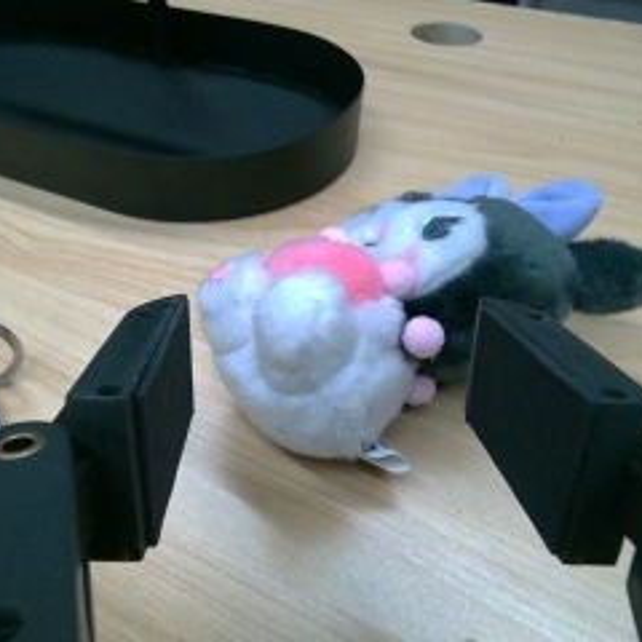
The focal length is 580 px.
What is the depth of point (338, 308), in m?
0.136
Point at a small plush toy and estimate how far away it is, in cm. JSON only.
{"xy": [319, 349], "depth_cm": 13.4}
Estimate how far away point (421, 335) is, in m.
0.144
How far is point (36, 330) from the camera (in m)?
0.197
